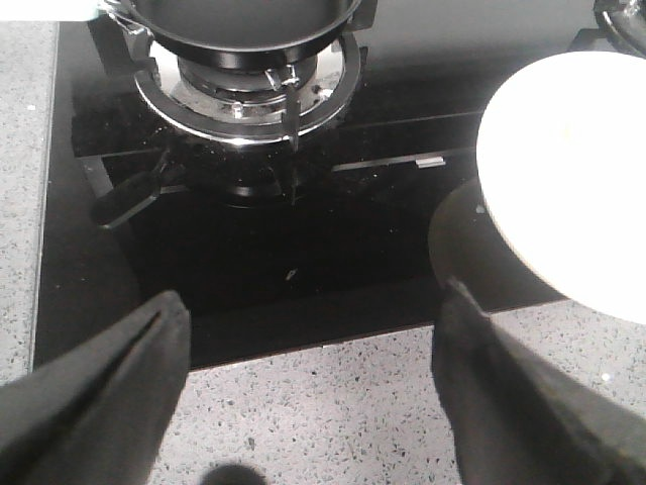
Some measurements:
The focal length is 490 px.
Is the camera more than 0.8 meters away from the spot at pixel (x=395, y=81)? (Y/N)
N
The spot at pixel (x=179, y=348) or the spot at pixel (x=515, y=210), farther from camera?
The spot at pixel (x=515, y=210)
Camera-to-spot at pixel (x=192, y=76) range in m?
0.369 meters
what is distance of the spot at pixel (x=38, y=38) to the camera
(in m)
0.412 meters
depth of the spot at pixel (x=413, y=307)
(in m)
0.303 meters
